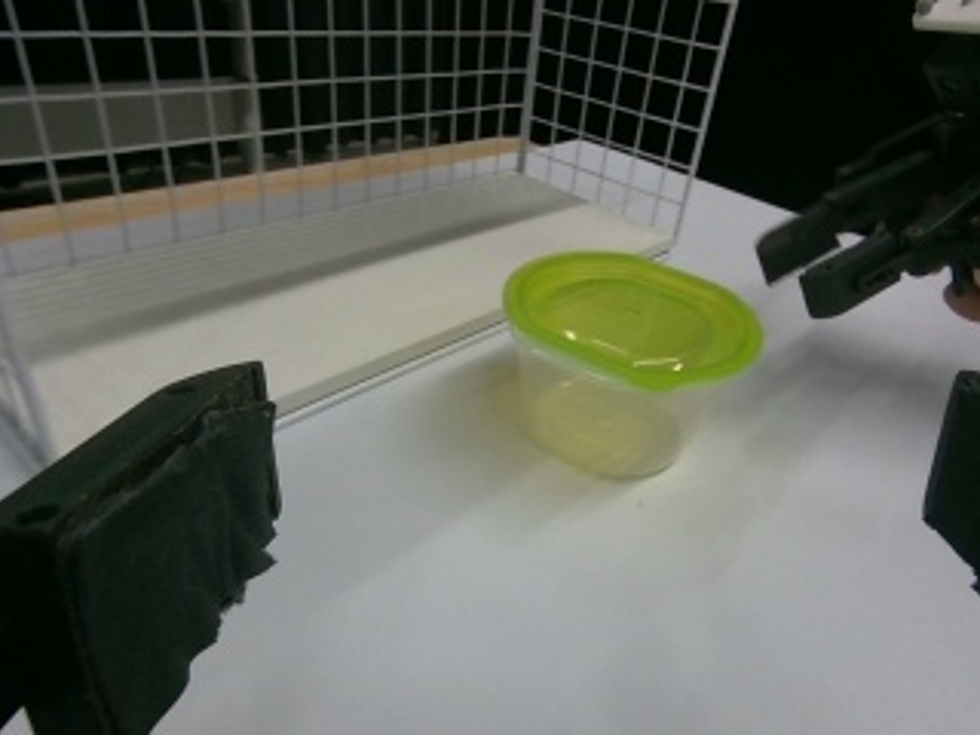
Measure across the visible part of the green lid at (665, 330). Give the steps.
Real size ≈ 9.9 cm
Opposite edges: (512, 279), (750, 358)
Apparent size = √((750 − 512)² + (358 − 279)²) = 251 px
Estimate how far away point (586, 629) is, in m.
0.213
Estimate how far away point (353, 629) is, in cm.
20.1
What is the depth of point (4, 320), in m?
0.184
